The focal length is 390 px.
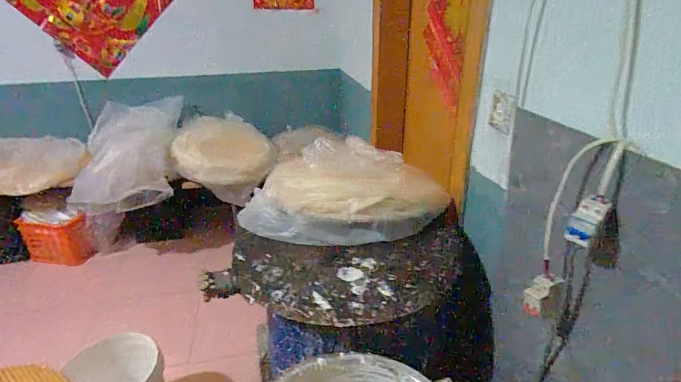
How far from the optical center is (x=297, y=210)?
43.86 inches

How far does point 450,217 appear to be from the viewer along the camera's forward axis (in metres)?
1.056

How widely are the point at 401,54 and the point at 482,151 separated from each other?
0.334 metres

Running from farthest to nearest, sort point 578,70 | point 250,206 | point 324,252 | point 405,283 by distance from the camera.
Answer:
point 250,206
point 324,252
point 405,283
point 578,70

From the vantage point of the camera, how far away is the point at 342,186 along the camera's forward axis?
43.71 inches

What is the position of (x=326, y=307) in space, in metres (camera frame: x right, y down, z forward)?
(-0.032, 0.260, 0.868)

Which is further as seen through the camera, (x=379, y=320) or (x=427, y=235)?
(x=427, y=235)

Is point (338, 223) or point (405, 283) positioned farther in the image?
point (338, 223)

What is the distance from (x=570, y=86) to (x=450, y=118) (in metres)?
0.298

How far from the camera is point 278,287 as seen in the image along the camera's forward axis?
92.8 cm

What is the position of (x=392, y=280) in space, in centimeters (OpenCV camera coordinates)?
(12.6, 21.6, 93.6)

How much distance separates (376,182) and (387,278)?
0.302 metres

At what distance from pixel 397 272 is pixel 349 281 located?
121mm

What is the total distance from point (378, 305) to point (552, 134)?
53.8 cm

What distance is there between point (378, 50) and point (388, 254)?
507 mm

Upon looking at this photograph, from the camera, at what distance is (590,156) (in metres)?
0.638

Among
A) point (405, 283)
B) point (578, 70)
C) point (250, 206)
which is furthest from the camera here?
point (250, 206)

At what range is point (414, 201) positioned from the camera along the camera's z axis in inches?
43.05

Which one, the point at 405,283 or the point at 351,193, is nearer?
the point at 405,283

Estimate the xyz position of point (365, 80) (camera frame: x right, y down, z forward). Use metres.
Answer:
(0.066, -0.295, 1.033)

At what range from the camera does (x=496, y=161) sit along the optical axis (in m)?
0.986

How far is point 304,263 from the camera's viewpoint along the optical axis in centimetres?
100.6

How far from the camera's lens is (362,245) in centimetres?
104.6
